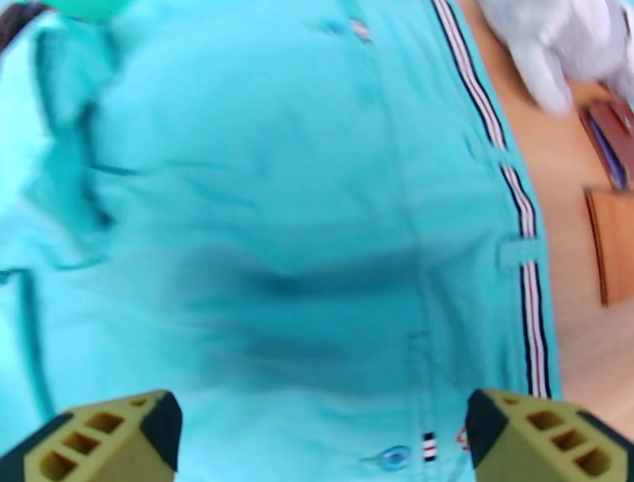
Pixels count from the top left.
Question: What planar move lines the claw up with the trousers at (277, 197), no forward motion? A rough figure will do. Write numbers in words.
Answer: Left by three centimetres, up by three centimetres.

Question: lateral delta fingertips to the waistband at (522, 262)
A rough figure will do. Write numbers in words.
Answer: Right by eleven centimetres.

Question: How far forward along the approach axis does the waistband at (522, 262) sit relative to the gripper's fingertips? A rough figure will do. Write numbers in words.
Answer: Nine centimetres.

